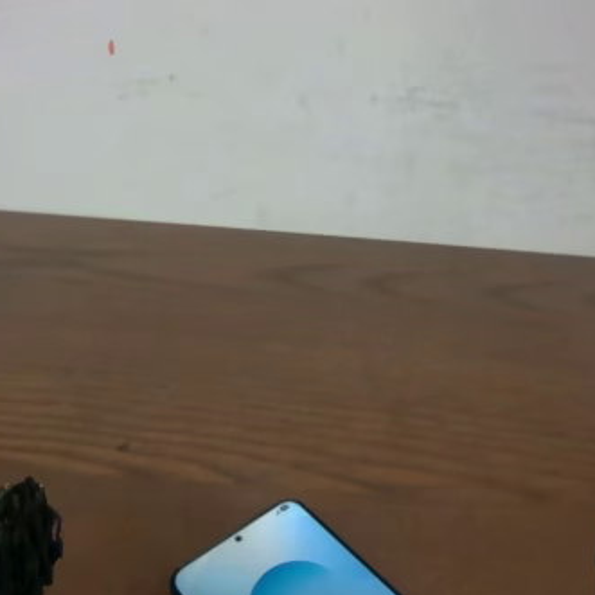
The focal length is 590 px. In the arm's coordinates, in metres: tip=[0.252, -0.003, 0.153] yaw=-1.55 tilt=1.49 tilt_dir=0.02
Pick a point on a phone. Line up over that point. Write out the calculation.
Phone: pixel (277, 590)
Going straight down, the gripper lands: below the picture
Offset right in the picture ≈ -0.009 m
Offset up in the picture ≈ 0.095 m
Picture right, in the arm's axes = (cos(yaw), sin(yaw)) = (cos(-1.55), sin(-1.55)) = (0.021, -1.000)
Picture up, in the arm's axes = (-sin(yaw), cos(yaw)) = (1.000, 0.021)
Move = offset right × picture right + offset up × picture up = -0.009 × (0.021, -1.000) + 0.095 × (1.000, 0.021) = (0.095, 0.011) m
Target = tip + move = (0.252, -0.003) + (0.095, 0.011) = (0.347, 0.008) m
Distance to move = √(0.095² + 0.011²) = 0.096 m
Lined up before the move (within 0.02 m)? 0.096 ≥ 0.02, so no
